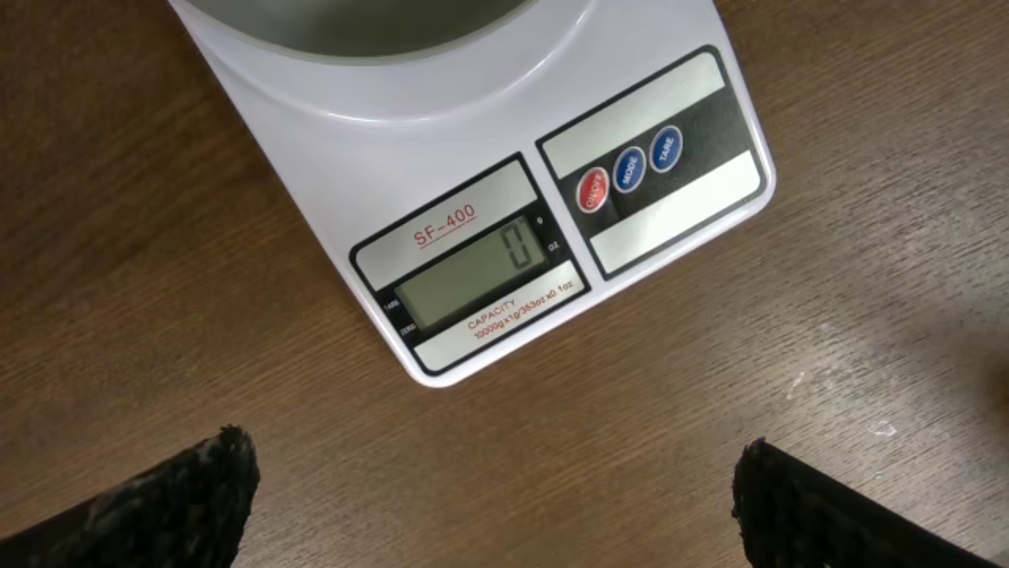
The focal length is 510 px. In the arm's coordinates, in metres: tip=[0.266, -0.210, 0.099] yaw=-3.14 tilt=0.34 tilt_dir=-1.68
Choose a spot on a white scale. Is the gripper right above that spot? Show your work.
White scale: pixel (513, 142)
Where the gripper would land: (493, 347)
Error right in the image ≈ 0.005 m
Error up in the image ≈ 0.072 m
Image right, in the arm's axes = (cos(yaw), sin(yaw)) = (cos(-3.14), sin(-3.14)) = (-1.000, -0.002)
Image up, in the arm's axes = (-sin(yaw), cos(yaw)) = (0.002, -1.000)
Move = error right × image right + error up × image up = 0.005 × (-1.000, -0.002) + 0.072 × (0.002, -1.000) = (-0.005, -0.072) m
New position = tip + move = (0.266, -0.210) + (-0.005, -0.072) = (0.261, -0.282) m
Distance to move = √((-0.005)² + (-0.072)²) = 0.072 m
Lined up (within 0.02 m)? 0.072 ≥ 0.02, so no
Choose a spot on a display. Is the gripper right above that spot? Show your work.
Display: pixel (502, 254)
Where the gripper would land: (493, 347)
Error right in the image ≈ 0.002 m
Error up in the image ≈ 0.034 m
Image right, in the arm's axes = (cos(yaw), sin(yaw)) = (cos(-3.14), sin(-3.14)) = (-1.000, -0.002)
Image up, in the arm's axes = (-sin(yaw), cos(yaw)) = (0.002, -1.000)
Move = error right × image right + error up × image up = 0.002 × (-1.000, -0.002) + 0.034 × (0.002, -1.000) = (-0.002, -0.034) m
New position = tip + move = (0.266, -0.210) + (-0.002, -0.034) = (0.264, -0.244) m
Distance to move = √((-0.002)² + (-0.034)²) = 0.034 m
Lined up (within 0.02 m)? 0.034 ≥ 0.02, so no
